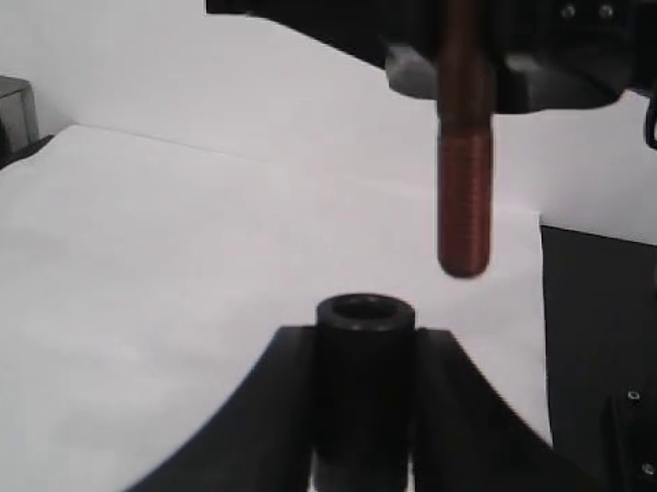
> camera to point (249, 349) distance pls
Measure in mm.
516
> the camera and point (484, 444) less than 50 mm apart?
No
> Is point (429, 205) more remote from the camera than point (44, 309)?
Yes
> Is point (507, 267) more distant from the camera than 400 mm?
Yes
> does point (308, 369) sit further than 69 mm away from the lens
Yes
